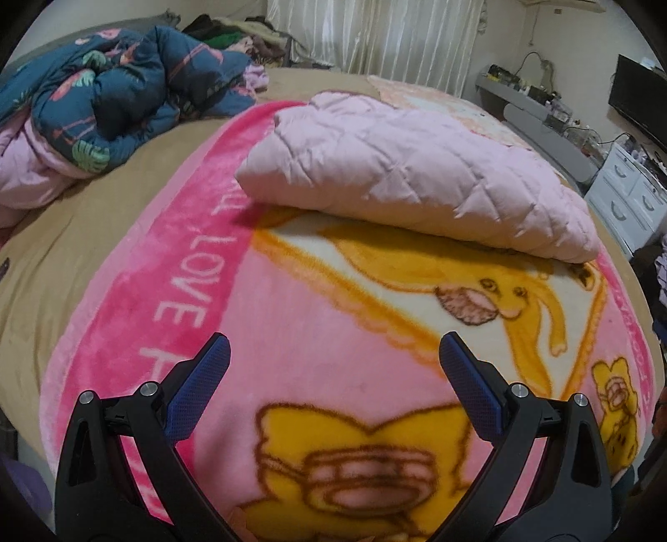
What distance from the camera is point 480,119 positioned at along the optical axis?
0.921 metres

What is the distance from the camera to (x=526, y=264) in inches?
11.65

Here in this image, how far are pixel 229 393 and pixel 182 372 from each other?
0.345 feet

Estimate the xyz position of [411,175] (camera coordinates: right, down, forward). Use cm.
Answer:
(8.0, -9.1, 24.3)

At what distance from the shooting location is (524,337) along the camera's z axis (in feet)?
0.714

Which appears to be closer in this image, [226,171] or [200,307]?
[200,307]

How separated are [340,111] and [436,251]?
27.0 centimetres

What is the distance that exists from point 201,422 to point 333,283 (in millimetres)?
170

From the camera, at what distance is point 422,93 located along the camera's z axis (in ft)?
3.587

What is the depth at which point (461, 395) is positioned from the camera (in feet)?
0.277

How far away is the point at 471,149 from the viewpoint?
0.856ft

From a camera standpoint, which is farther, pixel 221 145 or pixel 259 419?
pixel 221 145

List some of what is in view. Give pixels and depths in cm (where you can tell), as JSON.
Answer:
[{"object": "pink quilted jacket", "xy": [409, 171], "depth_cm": 24.2}, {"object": "rumpled blue floral quilt", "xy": [121, 87]}, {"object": "dark television", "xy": [638, 99]}, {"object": "curtain", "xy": [375, 37]}, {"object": "bed", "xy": [50, 267]}, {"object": "pink cartoon blanket", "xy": [187, 292], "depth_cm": 21.7}]

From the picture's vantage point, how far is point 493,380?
2.80 inches

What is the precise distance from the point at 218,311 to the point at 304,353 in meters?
0.085

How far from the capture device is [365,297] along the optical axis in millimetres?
237

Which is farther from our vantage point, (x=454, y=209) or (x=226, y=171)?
(x=226, y=171)

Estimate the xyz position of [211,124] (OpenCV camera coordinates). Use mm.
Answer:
(-318, -371, 547)
